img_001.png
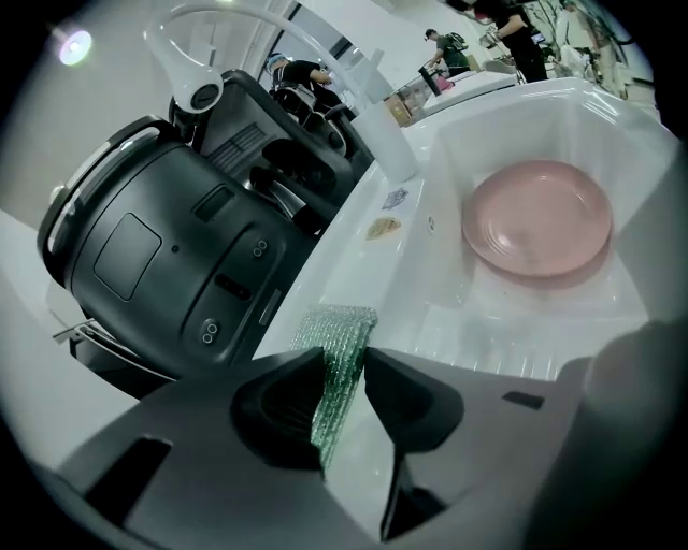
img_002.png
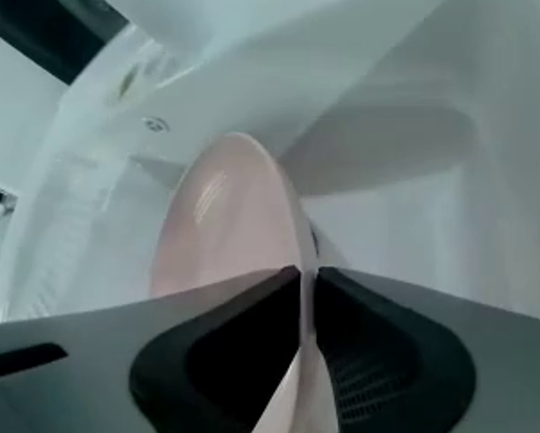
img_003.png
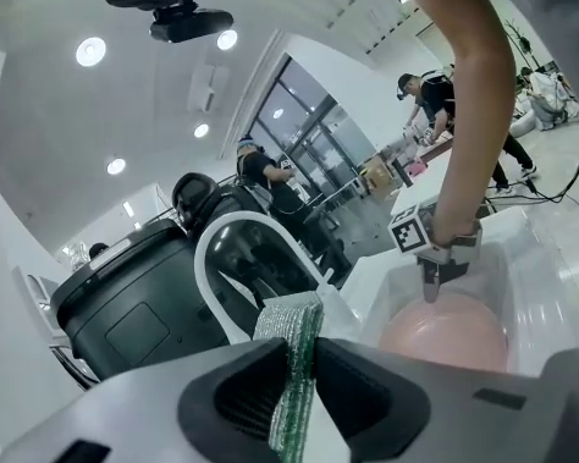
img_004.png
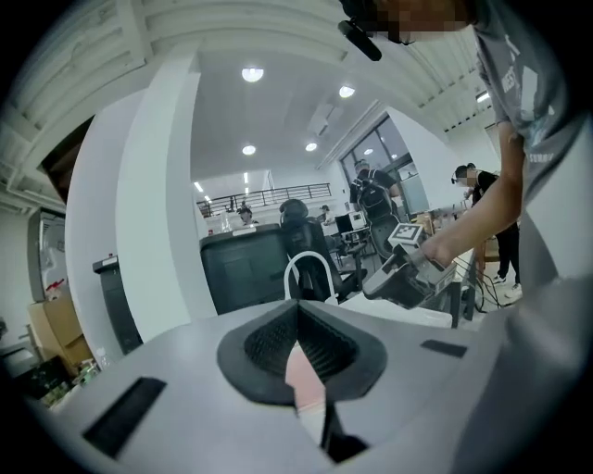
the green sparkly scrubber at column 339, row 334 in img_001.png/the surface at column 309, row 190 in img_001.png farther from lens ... surface at column 309, row 190 in img_001.png
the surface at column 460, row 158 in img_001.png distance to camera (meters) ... 0.259
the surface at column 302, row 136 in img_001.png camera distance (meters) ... 0.447
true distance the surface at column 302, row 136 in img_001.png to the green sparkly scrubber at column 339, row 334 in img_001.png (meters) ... 0.614
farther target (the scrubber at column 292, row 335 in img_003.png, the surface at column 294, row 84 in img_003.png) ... surface at column 294, row 84 in img_003.png
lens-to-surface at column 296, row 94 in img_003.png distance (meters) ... 4.428
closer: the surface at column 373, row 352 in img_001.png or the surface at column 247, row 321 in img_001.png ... surface at column 373, row 352 in img_001.png
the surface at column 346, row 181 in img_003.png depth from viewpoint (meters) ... 5.023
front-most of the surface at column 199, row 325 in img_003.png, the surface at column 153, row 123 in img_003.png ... surface at column 199, row 325 in img_003.png
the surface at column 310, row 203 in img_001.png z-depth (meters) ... 0.587
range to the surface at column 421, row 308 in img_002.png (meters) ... 0.077
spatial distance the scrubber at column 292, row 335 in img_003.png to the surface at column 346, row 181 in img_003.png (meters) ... 5.390
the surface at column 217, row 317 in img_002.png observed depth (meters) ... 0.082
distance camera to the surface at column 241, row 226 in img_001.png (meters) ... 0.354
